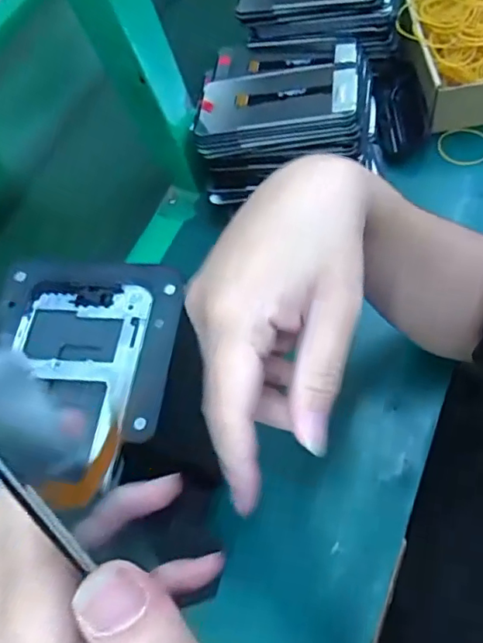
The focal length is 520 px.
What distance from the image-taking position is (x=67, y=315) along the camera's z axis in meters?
0.33

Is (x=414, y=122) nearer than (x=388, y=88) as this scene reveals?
Yes

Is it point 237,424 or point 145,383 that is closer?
point 237,424

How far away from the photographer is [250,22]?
1.846 ft

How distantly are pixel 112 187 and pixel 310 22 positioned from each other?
0.53 metres

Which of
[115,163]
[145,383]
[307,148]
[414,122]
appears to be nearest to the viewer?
[145,383]

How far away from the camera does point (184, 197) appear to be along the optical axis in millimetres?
576

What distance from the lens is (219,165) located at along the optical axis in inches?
20.21

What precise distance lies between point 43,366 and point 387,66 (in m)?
0.48

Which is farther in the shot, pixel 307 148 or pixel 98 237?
pixel 98 237

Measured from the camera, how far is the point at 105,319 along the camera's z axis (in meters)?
0.32

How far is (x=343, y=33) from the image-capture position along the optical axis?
53.2 centimetres

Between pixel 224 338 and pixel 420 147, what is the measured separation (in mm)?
427

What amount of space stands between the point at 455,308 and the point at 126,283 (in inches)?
8.32

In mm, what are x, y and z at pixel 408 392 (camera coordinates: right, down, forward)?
(148, 62, 438)

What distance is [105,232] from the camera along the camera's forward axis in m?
0.99

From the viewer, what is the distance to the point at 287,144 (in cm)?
47.5

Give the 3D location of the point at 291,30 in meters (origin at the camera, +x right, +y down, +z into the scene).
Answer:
(0.056, -0.319, 0.550)

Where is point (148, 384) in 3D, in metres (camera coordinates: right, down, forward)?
(-0.047, 0.034, 0.297)

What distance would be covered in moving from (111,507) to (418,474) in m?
0.28

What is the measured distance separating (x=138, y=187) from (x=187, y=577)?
0.83m

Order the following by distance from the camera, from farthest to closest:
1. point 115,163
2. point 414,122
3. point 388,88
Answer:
point 115,163 > point 388,88 > point 414,122

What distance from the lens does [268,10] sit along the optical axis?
0.54 meters
